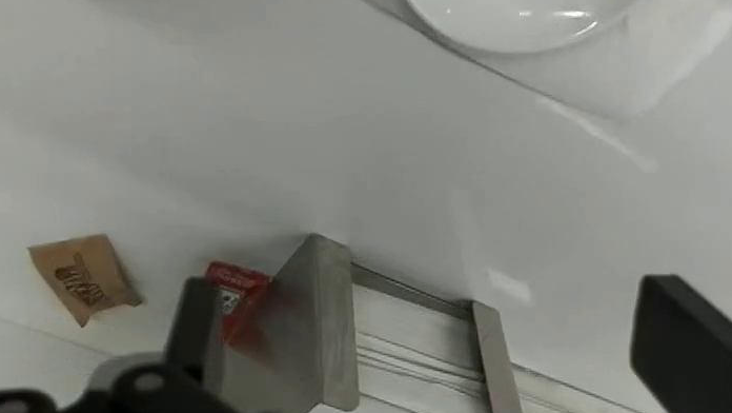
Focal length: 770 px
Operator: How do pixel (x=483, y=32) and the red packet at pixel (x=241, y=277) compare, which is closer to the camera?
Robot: Pixel (x=483, y=32)
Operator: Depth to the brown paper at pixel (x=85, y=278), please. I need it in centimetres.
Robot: ~44.2 centimeters
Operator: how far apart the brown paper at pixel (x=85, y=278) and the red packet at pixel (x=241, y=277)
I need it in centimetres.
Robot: ~9.2 centimeters
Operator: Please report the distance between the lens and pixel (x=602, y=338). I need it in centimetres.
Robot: ~52.5 centimeters
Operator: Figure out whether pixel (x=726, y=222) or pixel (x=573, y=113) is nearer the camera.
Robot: Pixel (x=573, y=113)
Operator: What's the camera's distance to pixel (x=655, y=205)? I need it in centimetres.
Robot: ~44.0 centimeters
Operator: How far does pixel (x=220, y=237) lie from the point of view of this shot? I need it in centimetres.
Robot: ~43.5 centimeters
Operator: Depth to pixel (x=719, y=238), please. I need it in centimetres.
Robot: ~46.2 centimeters
